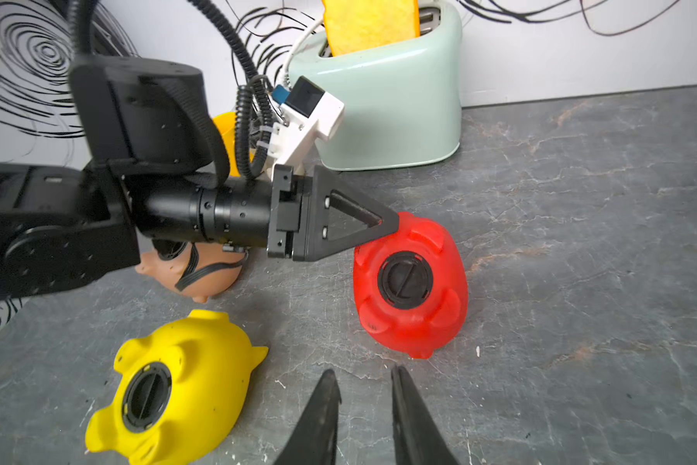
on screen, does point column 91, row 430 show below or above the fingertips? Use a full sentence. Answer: Point column 91, row 430 appears below the fingertips in the image.
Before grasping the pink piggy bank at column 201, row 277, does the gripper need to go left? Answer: yep
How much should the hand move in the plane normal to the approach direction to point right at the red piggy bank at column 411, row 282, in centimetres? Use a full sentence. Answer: It's 3.6 centimetres to the right and 3.8 centimetres down in the gripper's frame.
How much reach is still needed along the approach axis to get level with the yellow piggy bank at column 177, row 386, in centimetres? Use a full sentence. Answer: Counting only the direction the gripper points, the yellow piggy bank at column 177, row 386 is ahead of the jaw tips by 6.8 centimetres.
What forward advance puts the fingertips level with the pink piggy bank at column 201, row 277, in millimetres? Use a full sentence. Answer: Measured along the approach axis, the fingertips are short of the pink piggy bank at column 201, row 277 by 189 millimetres.
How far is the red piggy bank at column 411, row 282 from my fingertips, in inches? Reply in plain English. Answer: Straight-line range from the fingertips to the red piggy bank at column 411, row 282: 4.7 inches.
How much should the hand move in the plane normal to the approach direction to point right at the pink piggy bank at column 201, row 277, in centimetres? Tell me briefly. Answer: You'd move 19.4 centimetres to the left and 9.5 centimetres down.
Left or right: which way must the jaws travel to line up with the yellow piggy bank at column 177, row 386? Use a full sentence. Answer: To grasp the yellow piggy bank at column 177, row 386, the jaws have to slide left.
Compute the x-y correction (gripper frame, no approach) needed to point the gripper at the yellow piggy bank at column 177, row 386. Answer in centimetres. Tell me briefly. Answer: Move 14.8 centimetres to the left and 10.5 centimetres down.
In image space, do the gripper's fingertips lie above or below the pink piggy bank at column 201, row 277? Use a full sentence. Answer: The gripper's fingertips appear below the pink piggy bank at column 201, row 277 in the photo.
